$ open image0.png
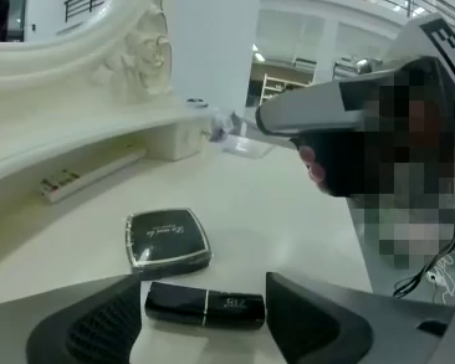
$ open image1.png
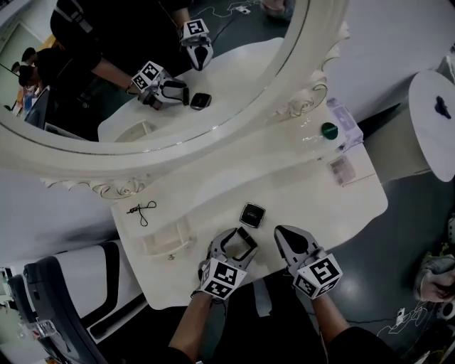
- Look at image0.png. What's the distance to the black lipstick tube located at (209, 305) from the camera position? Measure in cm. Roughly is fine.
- The black lipstick tube located at (209, 305) lies at roughly 10 centimeters from the camera.
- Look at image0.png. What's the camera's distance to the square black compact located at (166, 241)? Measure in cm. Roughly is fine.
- Measured from the camera, the square black compact located at (166, 241) is 14 centimeters away.
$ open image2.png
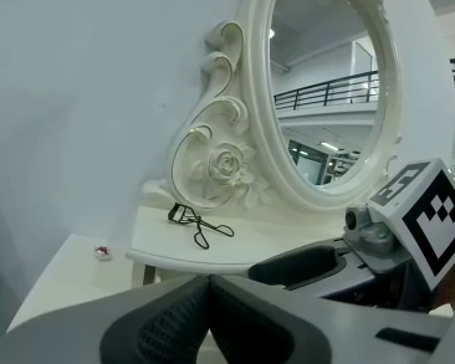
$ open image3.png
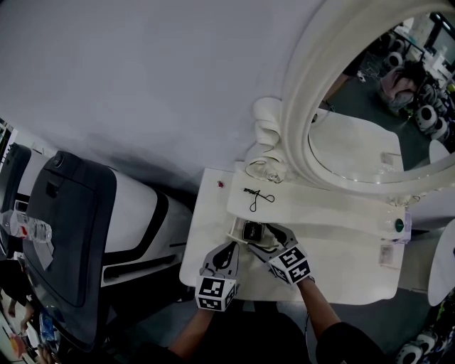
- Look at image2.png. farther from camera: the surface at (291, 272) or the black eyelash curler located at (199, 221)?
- In terms of distance to the camera, between the surface at (291, 272) and the black eyelash curler located at (199, 221) the larger belongs to the black eyelash curler located at (199, 221).
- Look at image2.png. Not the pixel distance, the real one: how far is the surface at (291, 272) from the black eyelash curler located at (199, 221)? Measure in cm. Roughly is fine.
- The straight-line distance between the surface at (291, 272) and the black eyelash curler located at (199, 221) is 14 centimeters.
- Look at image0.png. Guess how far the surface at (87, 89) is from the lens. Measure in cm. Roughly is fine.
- The image puts the surface at (87, 89) at a depth of 22 centimeters.
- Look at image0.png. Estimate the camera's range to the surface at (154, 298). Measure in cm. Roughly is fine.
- The camera is separated from the surface at (154, 298) by 10 centimeters.
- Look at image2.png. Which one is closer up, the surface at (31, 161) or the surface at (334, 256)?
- Measured from the camera, the closer of the surface at (31, 161) and the surface at (334, 256) is the surface at (334, 256).
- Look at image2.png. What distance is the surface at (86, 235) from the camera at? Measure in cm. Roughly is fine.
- The camera sees the surface at (86, 235) at a depth of 28 centimeters.
